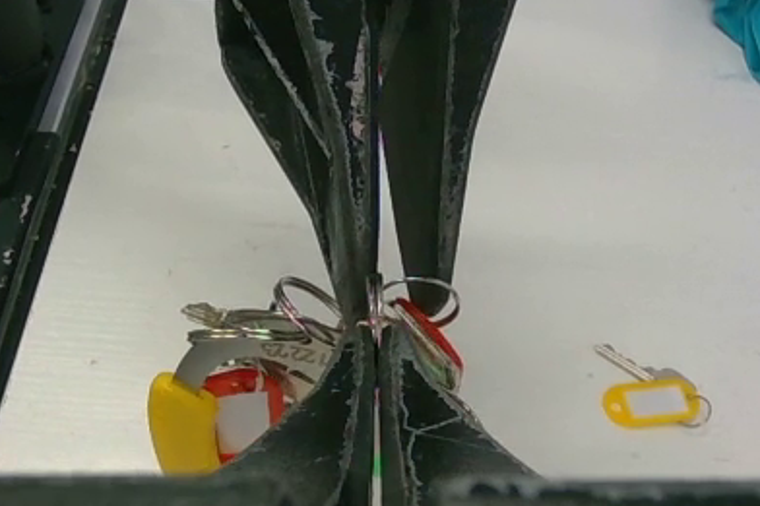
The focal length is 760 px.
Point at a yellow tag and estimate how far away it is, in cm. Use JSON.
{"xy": [664, 402], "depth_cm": 36.5}
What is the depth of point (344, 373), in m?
0.12
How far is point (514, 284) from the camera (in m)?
0.40
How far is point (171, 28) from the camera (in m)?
0.49
